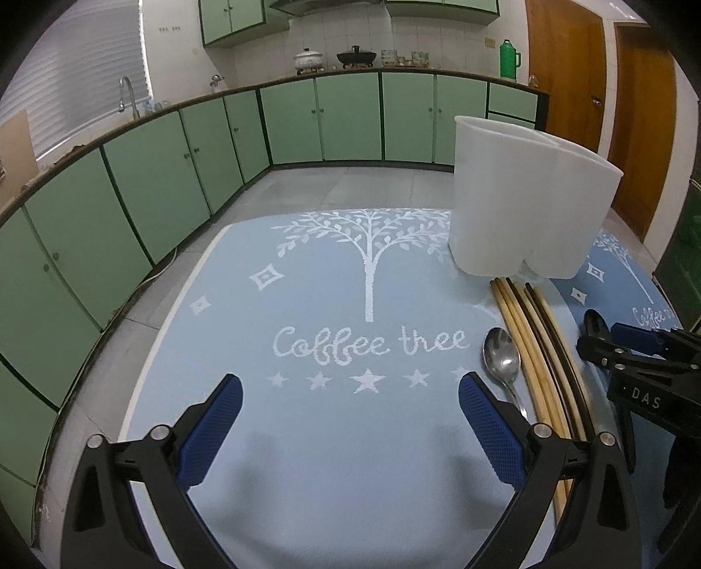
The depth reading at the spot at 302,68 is 1.50 m.
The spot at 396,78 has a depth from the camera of 1.31 m.
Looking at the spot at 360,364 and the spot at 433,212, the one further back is the spot at 433,212.
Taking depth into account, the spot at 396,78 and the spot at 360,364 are 1.89 m apart.
